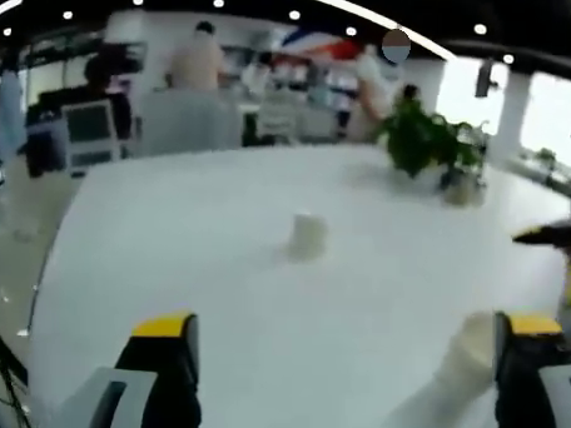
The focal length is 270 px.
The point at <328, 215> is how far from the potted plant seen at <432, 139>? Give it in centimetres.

39.9

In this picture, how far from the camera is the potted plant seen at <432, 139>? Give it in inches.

26.6

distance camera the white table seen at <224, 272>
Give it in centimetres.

41.5

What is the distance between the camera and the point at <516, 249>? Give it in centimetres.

49.6

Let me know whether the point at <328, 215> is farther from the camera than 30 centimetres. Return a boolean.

True

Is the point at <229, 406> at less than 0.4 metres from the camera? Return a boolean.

True

